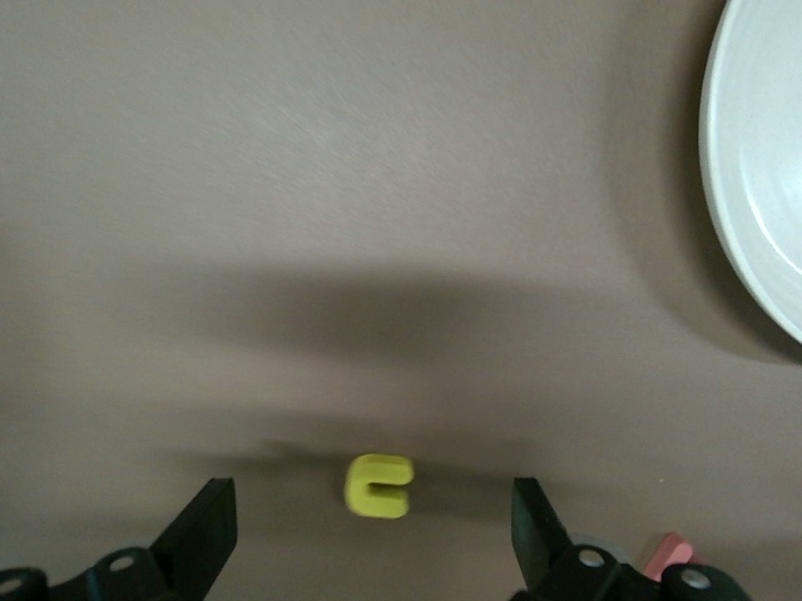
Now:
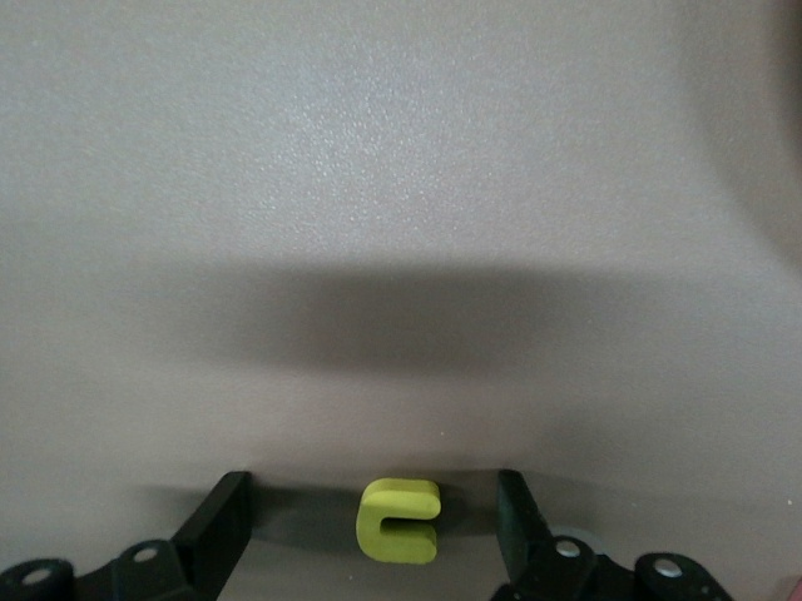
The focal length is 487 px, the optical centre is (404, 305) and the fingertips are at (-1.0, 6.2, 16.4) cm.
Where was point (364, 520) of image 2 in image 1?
[352, 483]
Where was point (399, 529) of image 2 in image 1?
[379, 491]
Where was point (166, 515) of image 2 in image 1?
[182, 473]
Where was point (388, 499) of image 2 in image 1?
[372, 469]
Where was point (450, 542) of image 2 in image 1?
[421, 501]
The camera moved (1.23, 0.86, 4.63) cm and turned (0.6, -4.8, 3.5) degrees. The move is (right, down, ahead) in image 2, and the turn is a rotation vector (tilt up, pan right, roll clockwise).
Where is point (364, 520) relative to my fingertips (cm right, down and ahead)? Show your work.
Same point in image 1: (352, 483)
Lens distortion: small
With the camera's turn undone = (352, 483) rotated by (-0.6, 4.8, -3.5) degrees = (404, 490)
Disparity in x = 404 - 364 = 40 px
Pixels from centre = 404 - 404 = 0 px
Depth = (focal length * move right - pixels from centre * move ahead) / disparity = (487 * 1.23 - 0 * 4.63) / 40 = (599.01 - 0) / 40 = 599.01 / 40 = 15.0 cm
Right of the camera = (x - centre x) * depth / focal length = (364 - 404) * 15.0 / 487 = -1.2 cm
Down from the camera = (y - centre y) * depth / focal length = (520 - 305) * 15.0 / 487 = 6.6 cm
From the fingertips = (right, down, depth) - fingertips = (-1.2, 6.6, 15.0) - (-1.0, 6.2, 16.4) = (-0.2, 0.4, -1.4) cm
Between the fingers? yes
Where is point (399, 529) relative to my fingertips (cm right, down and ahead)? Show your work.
Same point in image 1: (379, 491)
Lens distortion: small
With the camera's turn undone = (379, 491) rotated by (-0.6, 4.8, -3.5) degrees = (431, 497)
Disparity in x = 431 - 399 = 32 px
Pixels from centre = 431 - 404 = 27 px
Depth = (focal length * move right - pixels from centre * move ahead) / disparity = (487 * 1.23 - 27 * 4.63) / 32 = (599.01 - 125.01) / 32 = 474 / 32 = 14.8 cm
Right of the camera = (x - centre x) * depth / focal length = (399 - 404) * 14.8 / 487 = -0.2 cm
Down from the camera = (y - centre y) * depth / focal length = (529 - 305) * 14.8 / 487 = 6.8 cm
From the fingertips = (right, down, depth) - fingertips = (-0.2, 6.8, 14.8) - (-1.0, 6.2, 16.4) = (0.8, 0.6, -1.6) cm
Between the fingers? yes
